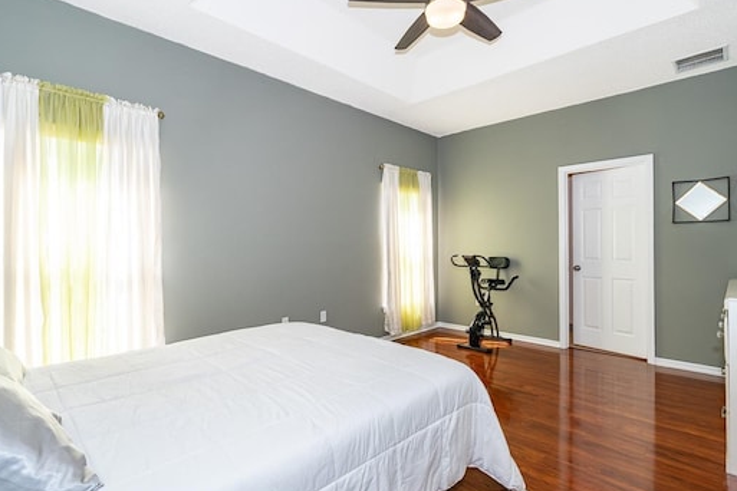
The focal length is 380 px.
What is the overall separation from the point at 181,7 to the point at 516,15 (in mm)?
2759

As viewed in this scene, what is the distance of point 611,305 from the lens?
4.33m

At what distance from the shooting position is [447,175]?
5.58 m

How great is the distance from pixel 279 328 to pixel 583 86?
381cm

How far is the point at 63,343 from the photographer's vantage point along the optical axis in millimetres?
2500

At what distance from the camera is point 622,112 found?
4.06 m

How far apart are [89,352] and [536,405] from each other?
3.26m

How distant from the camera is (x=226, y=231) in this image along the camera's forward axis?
337cm

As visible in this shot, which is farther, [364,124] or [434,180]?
[434,180]

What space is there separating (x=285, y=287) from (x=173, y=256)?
1112mm

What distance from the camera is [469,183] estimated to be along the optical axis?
532cm

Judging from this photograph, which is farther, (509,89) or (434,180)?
(434,180)

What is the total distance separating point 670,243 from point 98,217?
507cm

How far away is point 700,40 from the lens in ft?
9.74

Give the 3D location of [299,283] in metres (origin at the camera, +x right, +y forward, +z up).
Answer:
(-0.72, 3.94, -0.39)

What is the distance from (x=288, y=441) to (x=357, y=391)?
0.41 meters

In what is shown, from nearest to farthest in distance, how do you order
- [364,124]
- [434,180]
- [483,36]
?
1. [483,36]
2. [364,124]
3. [434,180]

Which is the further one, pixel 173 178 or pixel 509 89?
pixel 509 89

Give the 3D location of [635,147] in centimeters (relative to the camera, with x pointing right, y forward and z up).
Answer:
(285, 399, 105)

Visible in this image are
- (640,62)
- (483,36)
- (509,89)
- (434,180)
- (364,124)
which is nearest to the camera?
(483,36)

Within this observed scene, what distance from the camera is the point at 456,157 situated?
216 inches

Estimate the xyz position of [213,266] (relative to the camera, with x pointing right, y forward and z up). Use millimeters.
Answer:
(-1345, 3293, -180)

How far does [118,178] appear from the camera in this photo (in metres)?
2.74
